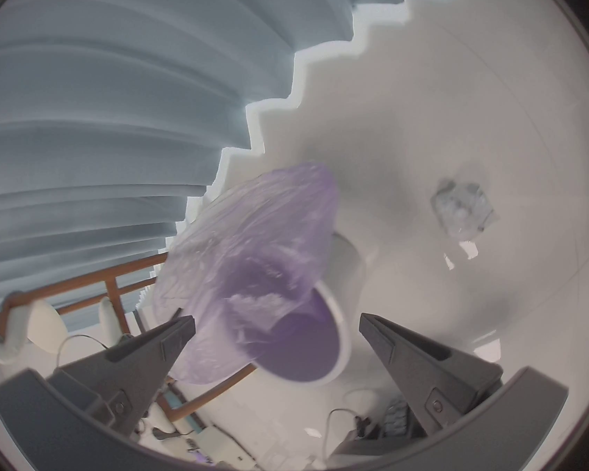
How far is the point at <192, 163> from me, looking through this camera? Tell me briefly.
The estimated depth of the point at <192, 163> from the camera is 0.463 meters.
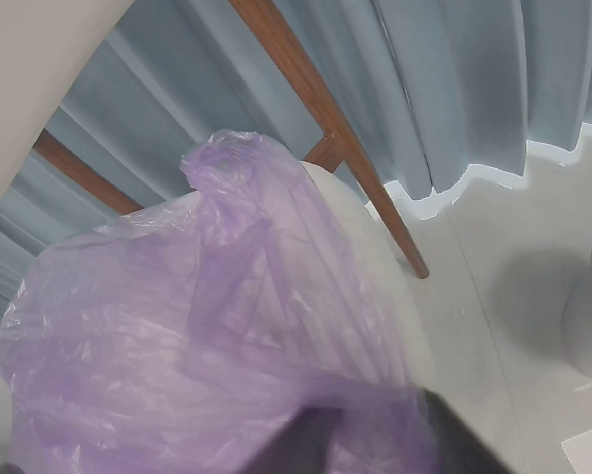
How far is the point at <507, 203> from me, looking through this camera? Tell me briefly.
The estimated depth of the point at <507, 203> from the camera is 0.489 meters.
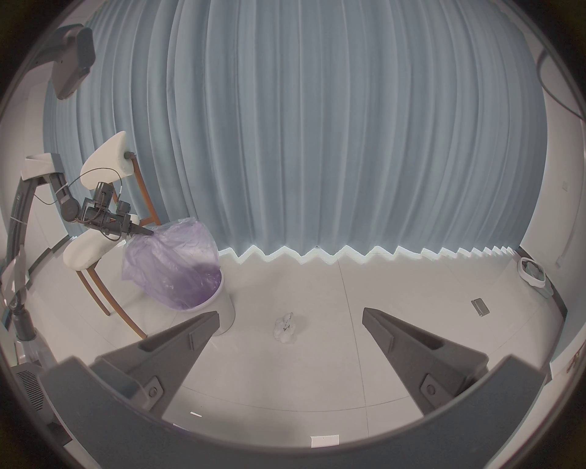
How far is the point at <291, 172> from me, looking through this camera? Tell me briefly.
The estimated depth of the point at <291, 172> from the camera is 0.716 meters.
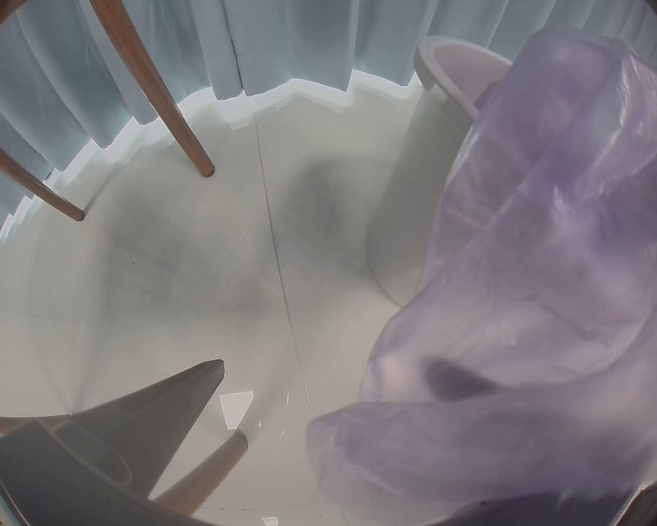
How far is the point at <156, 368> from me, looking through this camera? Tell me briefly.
The estimated depth of the point at <156, 368> from the camera is 0.223 meters.
